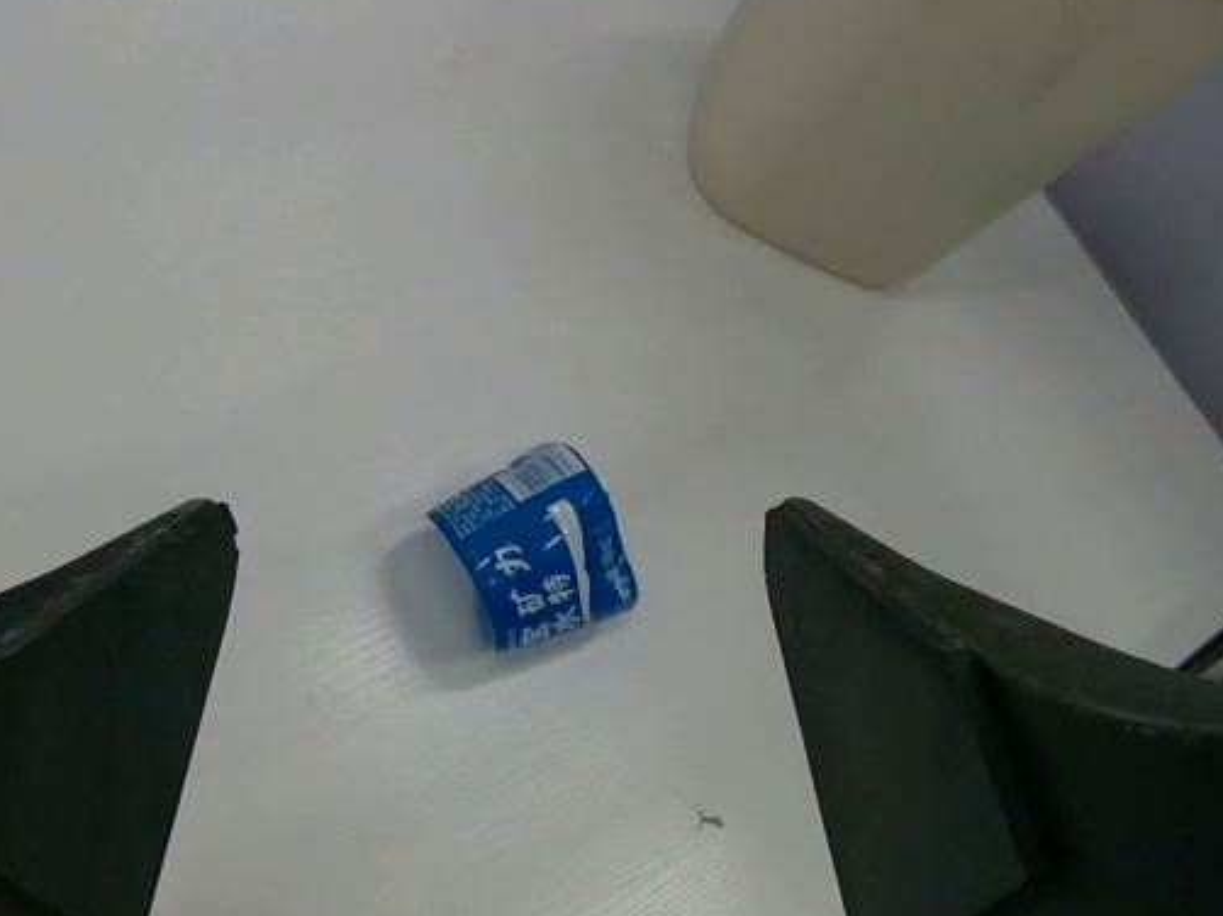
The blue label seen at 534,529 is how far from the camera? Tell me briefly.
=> About 38cm.
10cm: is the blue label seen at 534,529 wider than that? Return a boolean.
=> false
